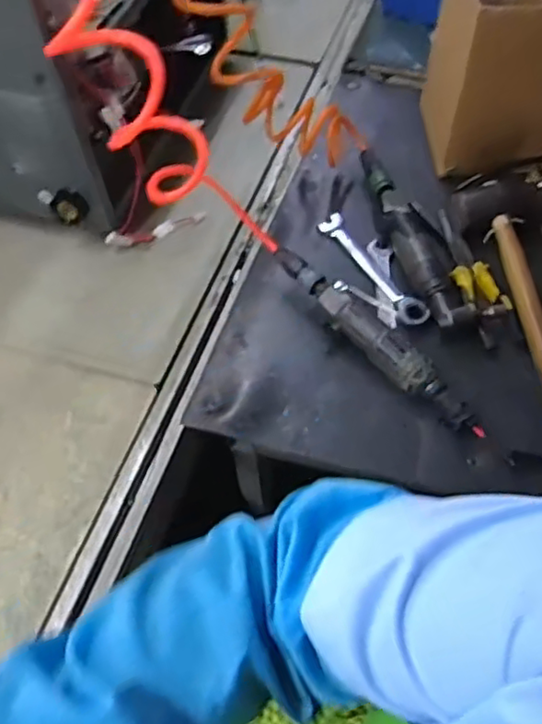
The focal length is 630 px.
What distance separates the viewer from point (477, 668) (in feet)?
0.76

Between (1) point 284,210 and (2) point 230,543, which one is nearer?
(2) point 230,543

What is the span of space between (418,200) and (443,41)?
0.671ft

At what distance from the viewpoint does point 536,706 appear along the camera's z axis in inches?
7.43

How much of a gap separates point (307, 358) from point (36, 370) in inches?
11.35

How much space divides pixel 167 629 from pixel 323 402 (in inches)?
14.26

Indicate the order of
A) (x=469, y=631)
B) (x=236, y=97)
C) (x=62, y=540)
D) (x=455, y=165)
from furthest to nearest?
(x=236, y=97) > (x=455, y=165) > (x=62, y=540) > (x=469, y=631)

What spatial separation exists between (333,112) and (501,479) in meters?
0.50

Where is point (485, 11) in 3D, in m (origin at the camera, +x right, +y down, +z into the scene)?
(0.218, -0.355, 0.635)

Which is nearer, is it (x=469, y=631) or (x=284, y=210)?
(x=469, y=631)

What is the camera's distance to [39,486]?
24.06 inches

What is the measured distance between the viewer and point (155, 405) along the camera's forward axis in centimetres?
65.0

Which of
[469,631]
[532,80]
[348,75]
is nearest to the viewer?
[469,631]

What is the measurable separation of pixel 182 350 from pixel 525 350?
36.1 centimetres

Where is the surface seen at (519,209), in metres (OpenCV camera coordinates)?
(0.291, -0.178, 0.725)

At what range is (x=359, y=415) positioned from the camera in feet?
2.05

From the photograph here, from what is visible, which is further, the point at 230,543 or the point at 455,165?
the point at 455,165

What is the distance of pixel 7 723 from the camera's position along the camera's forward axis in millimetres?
247

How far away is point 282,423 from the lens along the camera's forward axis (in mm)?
622

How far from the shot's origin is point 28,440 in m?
0.63

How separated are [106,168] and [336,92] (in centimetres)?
38.9

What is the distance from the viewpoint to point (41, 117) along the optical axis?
2.124ft

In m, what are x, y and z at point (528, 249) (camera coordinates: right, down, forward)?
(0.295, -0.128, 0.708)
